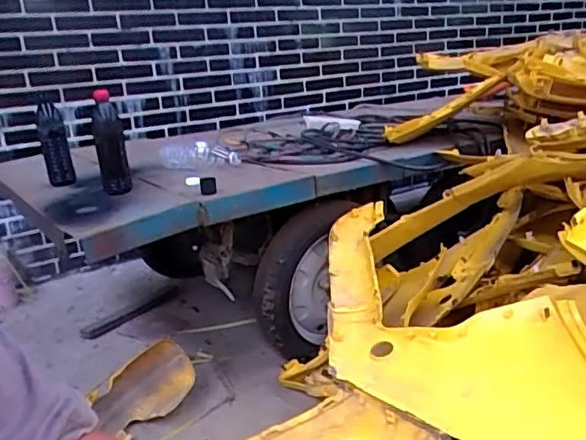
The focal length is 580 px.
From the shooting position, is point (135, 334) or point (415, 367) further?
point (135, 334)

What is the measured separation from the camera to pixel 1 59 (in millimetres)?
2122

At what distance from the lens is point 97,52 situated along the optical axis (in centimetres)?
220.8

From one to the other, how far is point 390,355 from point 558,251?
0.64m

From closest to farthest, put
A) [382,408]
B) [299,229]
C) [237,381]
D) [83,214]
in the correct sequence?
[382,408] < [83,214] < [299,229] < [237,381]

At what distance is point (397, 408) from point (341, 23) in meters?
1.79

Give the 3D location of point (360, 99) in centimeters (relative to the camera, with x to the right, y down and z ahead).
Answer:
(30.8, -55.1, 263.4)

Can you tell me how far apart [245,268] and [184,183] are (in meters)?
0.36

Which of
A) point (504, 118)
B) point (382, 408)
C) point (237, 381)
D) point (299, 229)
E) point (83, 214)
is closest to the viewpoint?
point (382, 408)

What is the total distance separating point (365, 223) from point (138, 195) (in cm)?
56.6

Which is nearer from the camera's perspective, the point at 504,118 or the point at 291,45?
the point at 504,118

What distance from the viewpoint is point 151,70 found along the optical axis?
7.659ft

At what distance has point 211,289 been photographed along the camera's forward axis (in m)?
2.04

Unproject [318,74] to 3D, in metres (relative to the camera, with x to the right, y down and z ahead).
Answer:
(0.110, -0.627, 2.479)

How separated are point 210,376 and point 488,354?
2.807 feet

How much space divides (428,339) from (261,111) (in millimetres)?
1663

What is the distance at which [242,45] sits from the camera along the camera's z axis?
2.41 metres

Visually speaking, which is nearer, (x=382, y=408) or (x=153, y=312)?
(x=382, y=408)

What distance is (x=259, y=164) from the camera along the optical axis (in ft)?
4.96

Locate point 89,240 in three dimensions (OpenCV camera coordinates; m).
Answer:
(-0.377, 0.039, 1.068)

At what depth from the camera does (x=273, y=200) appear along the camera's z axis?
1.24 m

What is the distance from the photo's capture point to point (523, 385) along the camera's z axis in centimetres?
96.4

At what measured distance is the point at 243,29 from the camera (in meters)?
2.33
